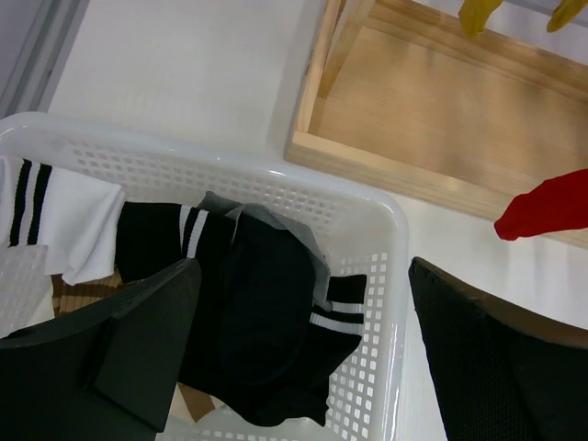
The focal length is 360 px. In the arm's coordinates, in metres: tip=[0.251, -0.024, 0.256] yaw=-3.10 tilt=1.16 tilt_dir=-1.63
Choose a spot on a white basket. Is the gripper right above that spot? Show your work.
White basket: at (358, 224)
Spot straight below the gripper: (260, 297)
Gap right in the picture ≈ 0.090 m
Gap up in the picture ≈ 0.068 m
Picture right, in the arm's axes = (cos(yaw), sin(yaw)) = (cos(-3.10), sin(-3.10)) = (-0.999, -0.042)
Picture up, in the arm's axes = (-sin(yaw), cos(yaw)) = (0.042, -0.999)
Move = gap right × picture right + gap up × picture up = 0.090 × (-0.999, -0.042) + 0.068 × (0.042, -0.999) = (-0.087, -0.072) m
Goal = tip + move = (0.251, -0.024) + (-0.087, -0.072) = (0.164, -0.096) m
Distance to move = √((-0.087)² + (-0.072)²) = 0.113 m
Lined up (within 0.02 m)? 0.113 ≥ 0.02, so no
